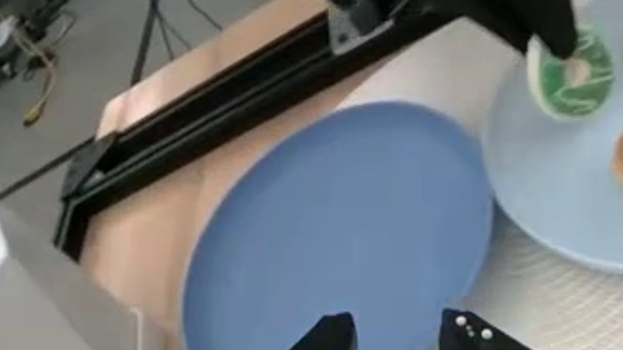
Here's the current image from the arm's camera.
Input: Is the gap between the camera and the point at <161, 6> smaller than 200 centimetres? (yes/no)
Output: no
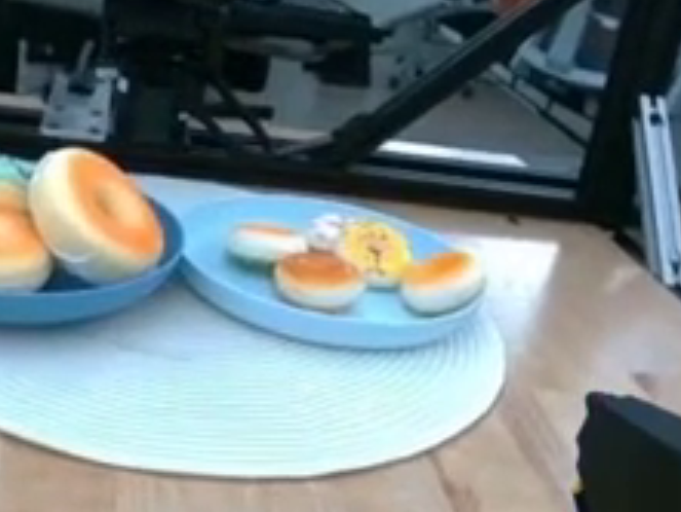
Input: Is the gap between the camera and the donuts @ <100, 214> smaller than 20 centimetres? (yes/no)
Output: no
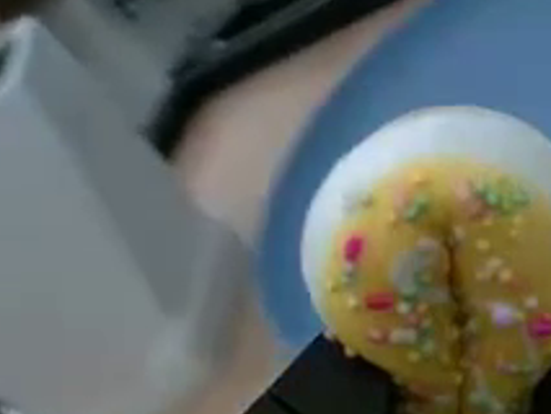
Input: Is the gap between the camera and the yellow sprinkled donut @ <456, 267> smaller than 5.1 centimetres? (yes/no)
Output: no
